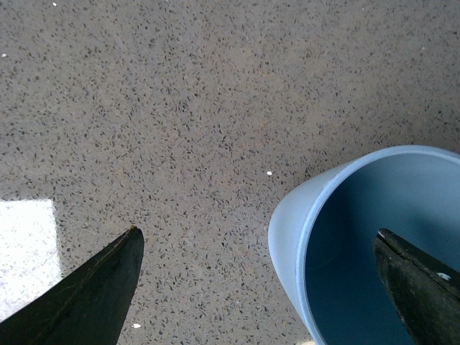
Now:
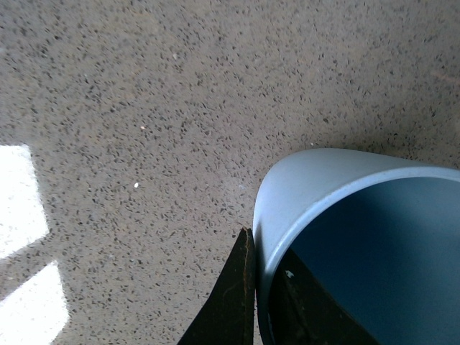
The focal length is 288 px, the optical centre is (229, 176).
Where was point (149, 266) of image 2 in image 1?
[275, 313]
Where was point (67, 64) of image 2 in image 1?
[203, 117]
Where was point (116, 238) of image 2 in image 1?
[243, 284]
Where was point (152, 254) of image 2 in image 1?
[278, 300]
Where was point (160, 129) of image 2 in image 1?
[285, 174]
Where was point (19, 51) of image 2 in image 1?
[162, 107]
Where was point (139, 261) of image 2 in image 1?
[265, 309]
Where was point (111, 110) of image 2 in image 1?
[241, 157]
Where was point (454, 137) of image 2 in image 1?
out of view
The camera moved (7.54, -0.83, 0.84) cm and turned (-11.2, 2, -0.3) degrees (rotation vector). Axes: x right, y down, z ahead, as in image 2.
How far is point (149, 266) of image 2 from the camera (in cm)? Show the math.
In image 1: (275, 313)
Lens distortion: small
Without the rotation = (275, 313) rotated by (11.2, -2, 0.3) degrees = (261, 249)
Parallax in x = 261 - 149 = 112 px
Pixels from centre = 261 - 229 = 32 px
Depth = (focal length * move right - pixels from centre * move ahead) / parallax = (288 * 7.54 - 32 * 0.84) / 112 = (2171.52 - 26.88) / 112 = 2144.64 / 112 = 19.1 cm
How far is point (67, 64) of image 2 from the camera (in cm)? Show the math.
In image 1: (203, 117)
Lens distortion: small
Without the rotation = (203, 117) rotated by (11.2, -2, 0.3) degrees = (191, 55)
Parallax in x = 191 - 67 = 124 px
Pixels from centre = 191 - 229 = -38 px
Depth = (focal length * move right - pixels from centre * move ahead) / parallax = (288 * 7.54 - (-38) * 0.84) / 124 = (2171.52 - (-31.92)) / 124 = 2203.44 / 124 = 17.8 cm
